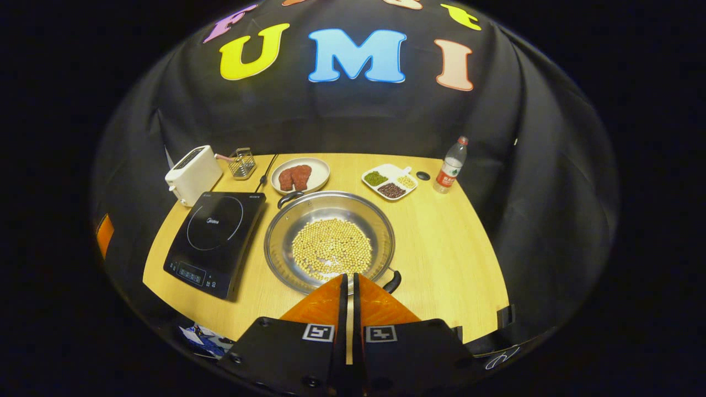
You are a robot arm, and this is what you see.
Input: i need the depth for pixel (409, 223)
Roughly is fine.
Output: Roughly 18in.
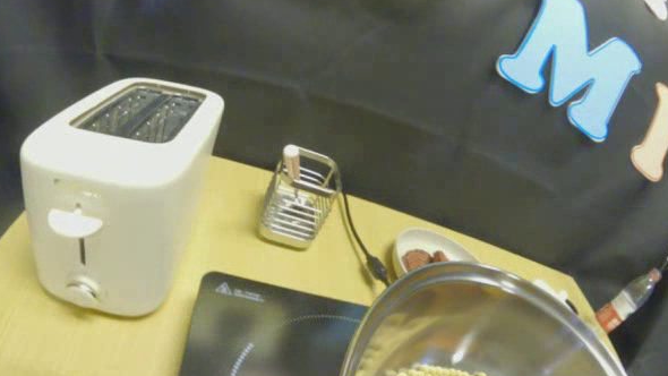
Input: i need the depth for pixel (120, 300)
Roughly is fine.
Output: Roughly 10in.
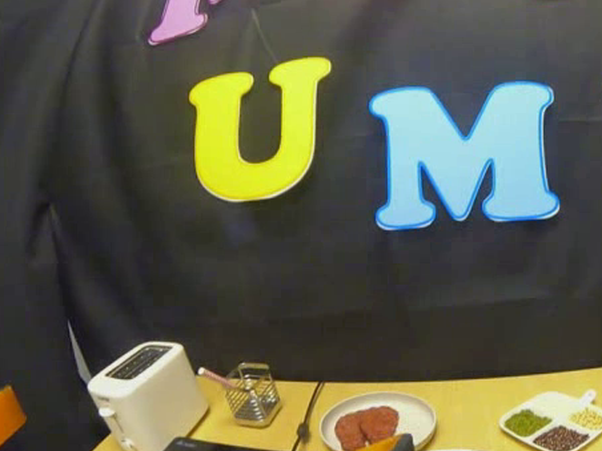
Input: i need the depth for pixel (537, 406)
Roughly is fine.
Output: Roughly 23in.
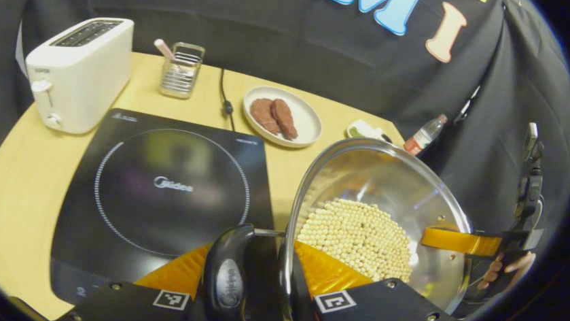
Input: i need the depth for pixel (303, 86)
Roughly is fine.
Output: Roughly 28in.
